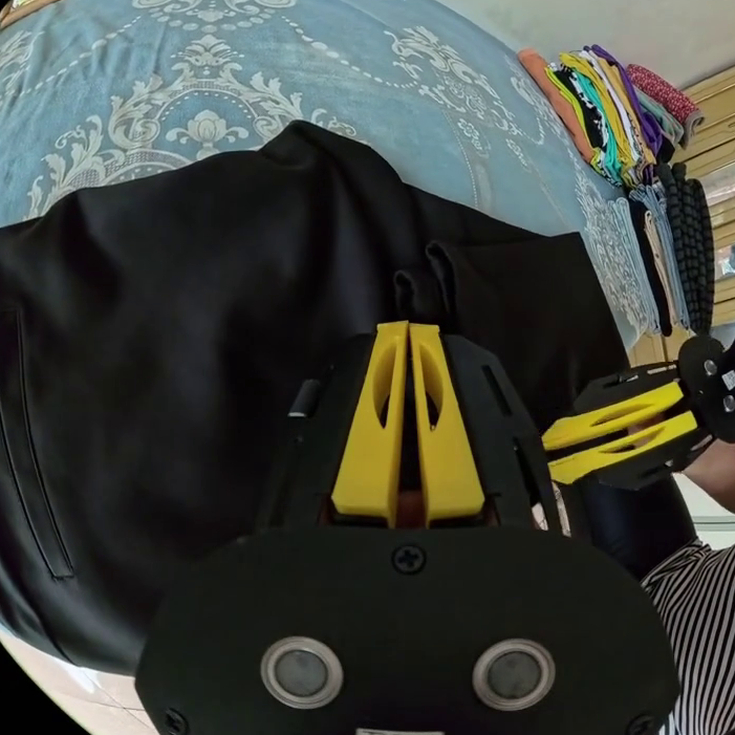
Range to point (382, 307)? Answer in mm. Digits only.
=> 194
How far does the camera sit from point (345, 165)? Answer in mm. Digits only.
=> 184
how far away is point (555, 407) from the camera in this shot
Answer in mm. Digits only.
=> 264
